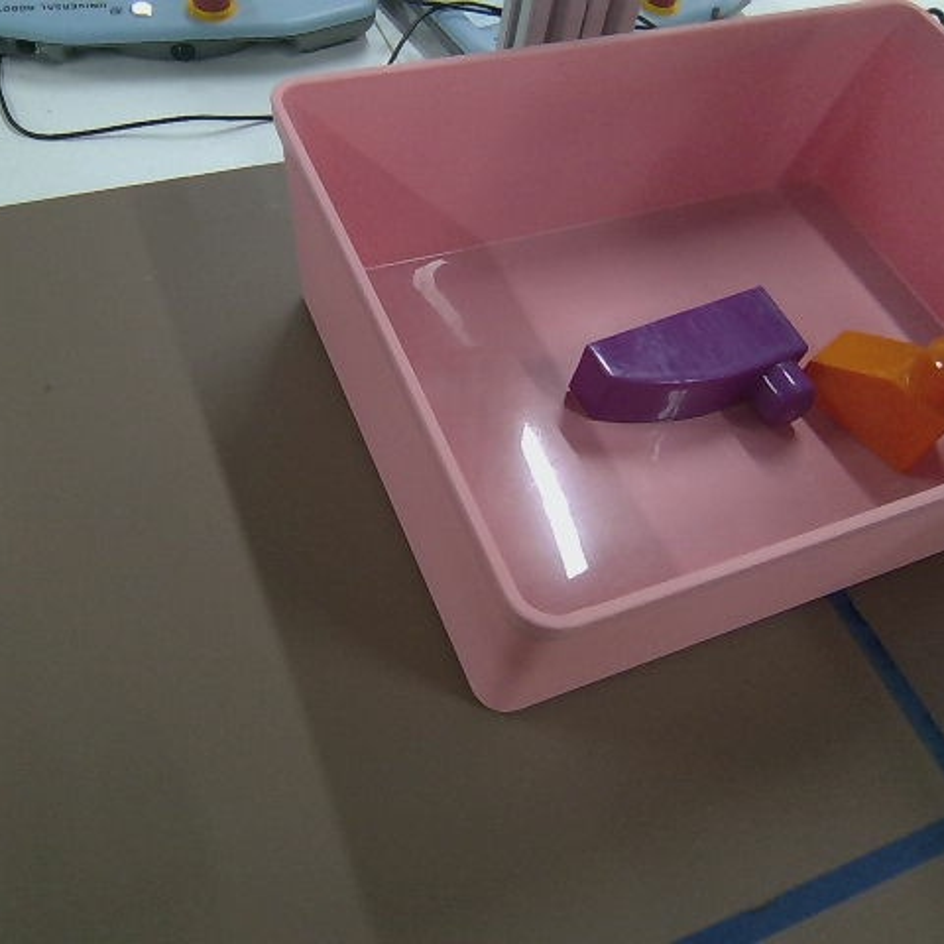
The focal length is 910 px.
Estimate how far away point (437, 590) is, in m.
0.332
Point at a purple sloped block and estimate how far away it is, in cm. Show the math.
Pixel: (697, 362)
Opposite edges: (589, 413), (806, 343)
Size in the image = √((806 - 589)² + (413 - 343)²) = 228 px
Actual size ≈ 9.8 cm
Distance = focal length × actual size / size in the image = 910 × 9.8 / 228 = 39.1 cm
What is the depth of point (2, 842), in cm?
28.9
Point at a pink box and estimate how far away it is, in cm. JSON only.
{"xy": [504, 211], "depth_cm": 44.7}
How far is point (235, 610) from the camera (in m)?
0.341
